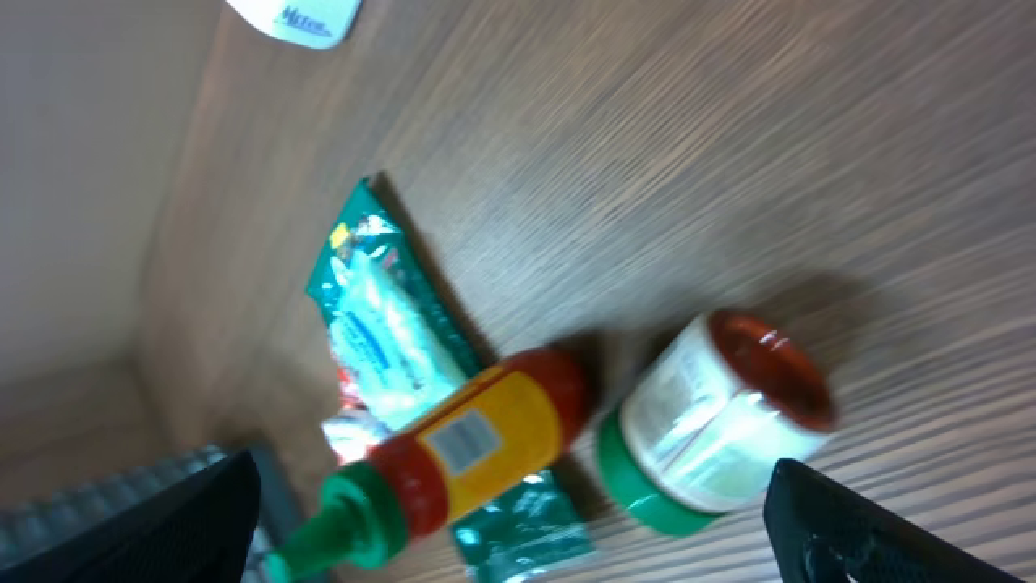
Q1. Is the barcode under 2.1 inches across?
A1. Yes

Q2. With respect to the bottle at pixel (505, 426), what is the relative position of the barcode at pixel (465, 439) along the camera's left/right, up/down and forward/back axes? Use inches.
A2. 0.7 inches left, 0.1 inches down, 0.5 inches back

